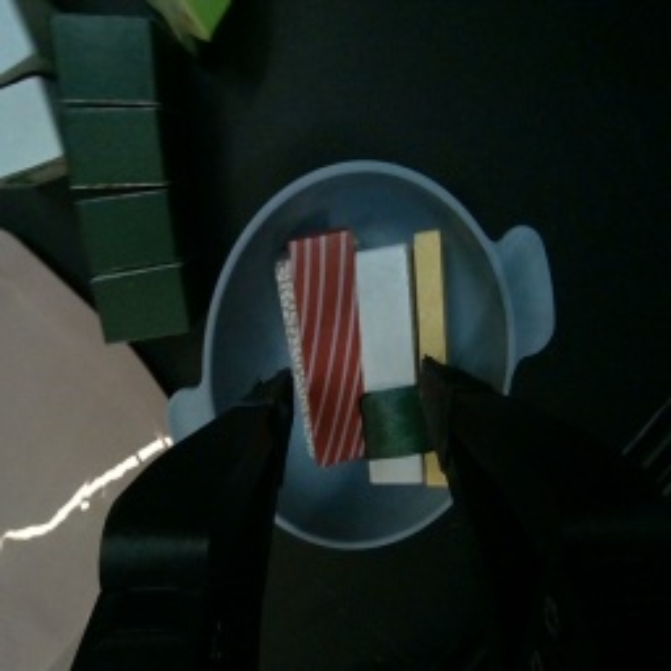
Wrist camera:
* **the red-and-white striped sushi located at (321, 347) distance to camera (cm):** 17
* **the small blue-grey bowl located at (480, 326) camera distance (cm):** 18
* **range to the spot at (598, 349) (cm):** 23
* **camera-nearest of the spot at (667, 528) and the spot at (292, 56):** spot at (667, 528)
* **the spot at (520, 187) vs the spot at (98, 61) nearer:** spot at (98, 61)
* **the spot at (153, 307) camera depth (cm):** 18
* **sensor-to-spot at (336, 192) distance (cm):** 16
